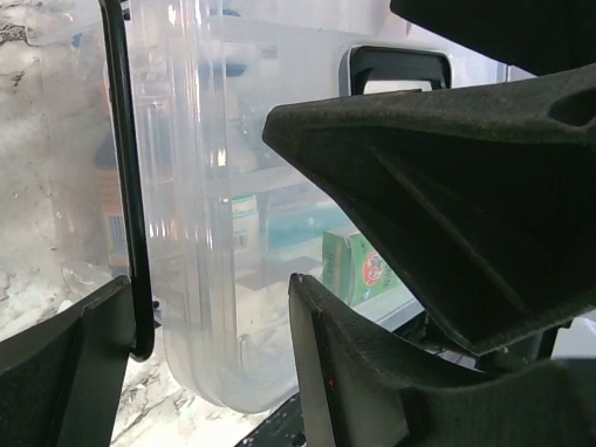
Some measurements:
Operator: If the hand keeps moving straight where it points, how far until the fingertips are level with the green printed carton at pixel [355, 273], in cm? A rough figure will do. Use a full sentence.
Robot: The remaining forward travel before the fingers are even with the green printed carton at pixel [355, 273] is 3 centimetres.
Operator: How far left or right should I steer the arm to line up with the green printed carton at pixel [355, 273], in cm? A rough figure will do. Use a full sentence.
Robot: In the left-right direction, the green printed carton at pixel [355, 273] is displaced from the claw by 6 centimetres right.
